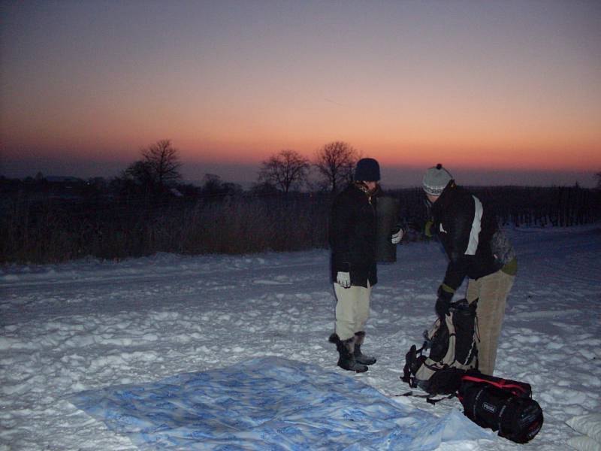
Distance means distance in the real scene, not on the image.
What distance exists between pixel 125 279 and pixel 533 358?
7130 mm

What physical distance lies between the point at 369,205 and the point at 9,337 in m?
4.23

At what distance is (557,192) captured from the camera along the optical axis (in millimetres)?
29562

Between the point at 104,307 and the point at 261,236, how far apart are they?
700 centimetres

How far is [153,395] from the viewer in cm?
432

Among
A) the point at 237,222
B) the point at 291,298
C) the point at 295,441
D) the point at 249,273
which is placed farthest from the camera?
the point at 237,222

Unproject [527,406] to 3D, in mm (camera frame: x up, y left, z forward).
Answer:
(-1367, -1714, 3725)

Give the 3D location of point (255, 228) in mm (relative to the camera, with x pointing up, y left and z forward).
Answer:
(-96, 1291, 13984)

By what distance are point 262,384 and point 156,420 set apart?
1.12 meters

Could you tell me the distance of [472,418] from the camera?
3.98 metres

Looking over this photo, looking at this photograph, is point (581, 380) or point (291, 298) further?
point (291, 298)

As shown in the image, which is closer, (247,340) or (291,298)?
(247,340)

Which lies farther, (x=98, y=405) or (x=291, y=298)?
(x=291, y=298)

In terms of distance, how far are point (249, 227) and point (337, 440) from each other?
1046 centimetres

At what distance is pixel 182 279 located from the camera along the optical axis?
9562mm

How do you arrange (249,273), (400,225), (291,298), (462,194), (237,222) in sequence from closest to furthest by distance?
(462,194), (400,225), (291,298), (249,273), (237,222)

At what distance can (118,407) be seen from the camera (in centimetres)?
401

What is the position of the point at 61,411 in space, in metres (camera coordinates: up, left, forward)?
(-1.50, 1.93, 3.97)

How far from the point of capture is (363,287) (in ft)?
16.9

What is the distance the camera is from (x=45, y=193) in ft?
64.9

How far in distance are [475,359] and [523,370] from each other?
86cm

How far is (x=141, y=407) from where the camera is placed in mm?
4070

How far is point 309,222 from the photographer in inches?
618
